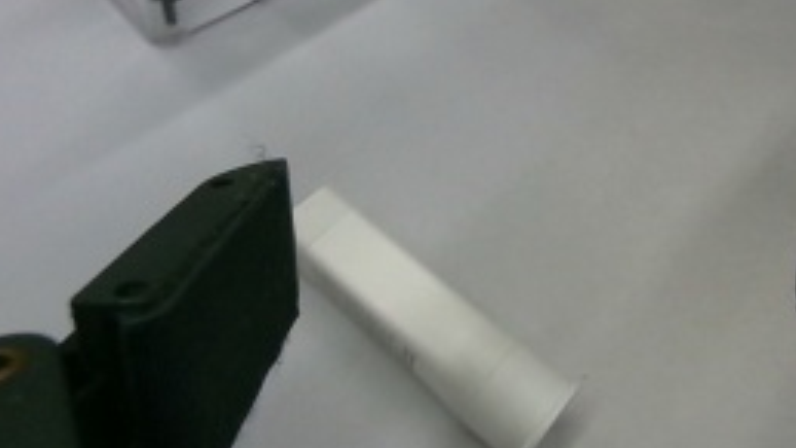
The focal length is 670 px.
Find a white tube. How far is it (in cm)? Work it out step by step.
Pixel: (507, 397)
Opposite edges: (395, 355), (449, 287)
Size in pixels = sqrt((449 - 395)^2 + (355 - 287)^2) = 87 px
Physical size ≈ 2.2 cm
Distance = focal length * physical size / size in pixels = 670 * 2.2 / 87 = 16.9 cm
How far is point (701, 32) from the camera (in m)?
0.281
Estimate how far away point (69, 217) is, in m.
0.191
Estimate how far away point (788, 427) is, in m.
0.185
